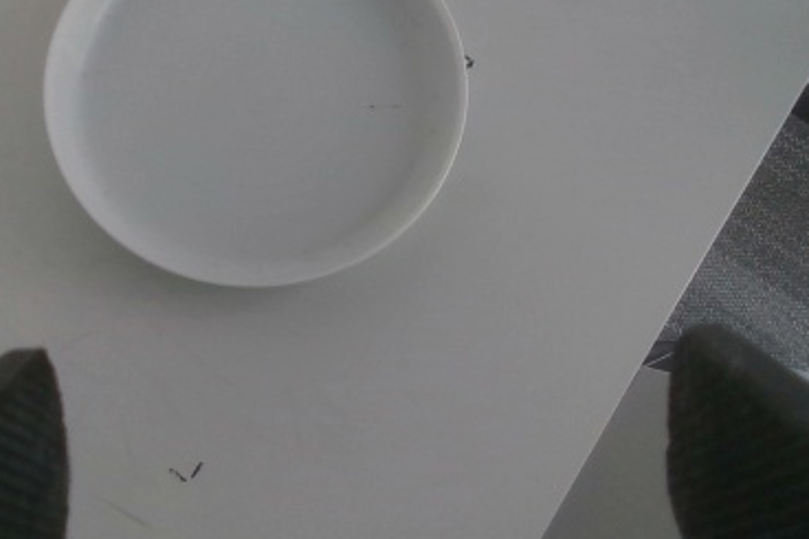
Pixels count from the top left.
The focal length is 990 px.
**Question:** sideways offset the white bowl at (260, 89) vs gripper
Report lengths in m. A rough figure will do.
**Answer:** 0.04 m left

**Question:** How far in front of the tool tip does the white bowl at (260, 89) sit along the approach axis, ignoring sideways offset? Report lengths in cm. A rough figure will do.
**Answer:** 31 cm

